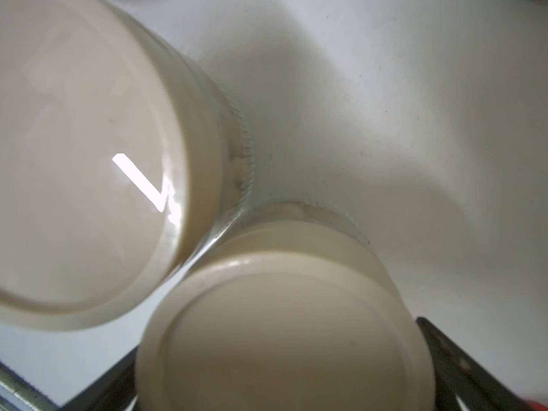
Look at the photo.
In the wrist camera view, aligning the jaws with the beige round lid near (74, 186) takes a move of 0.05 m to the left and 0.07 m up.
From where the picture was taken, the beige round lid near (74, 186) is about 0.06 m away.
